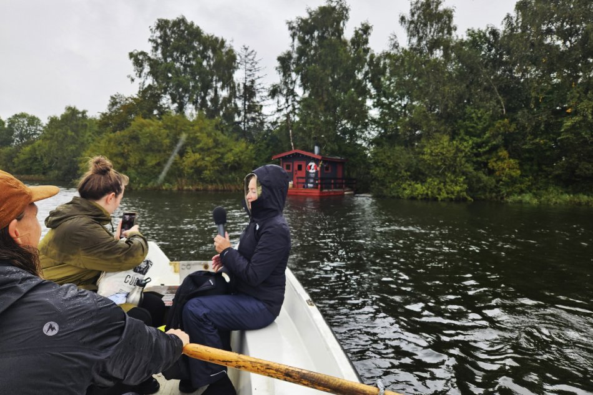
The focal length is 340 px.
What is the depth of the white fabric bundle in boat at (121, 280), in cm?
245.3
